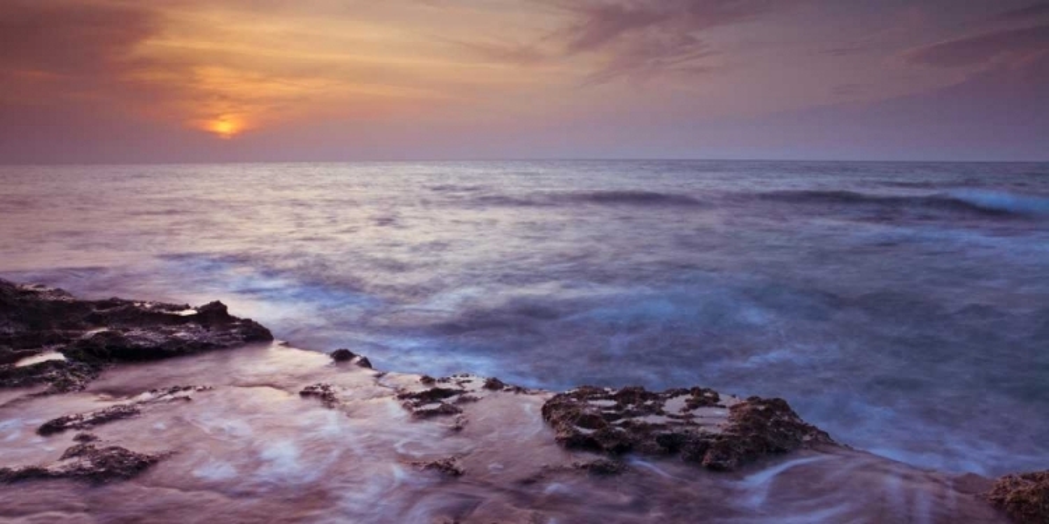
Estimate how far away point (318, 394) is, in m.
4.145
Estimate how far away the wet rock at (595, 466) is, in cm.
305.1
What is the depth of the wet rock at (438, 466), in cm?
309.0
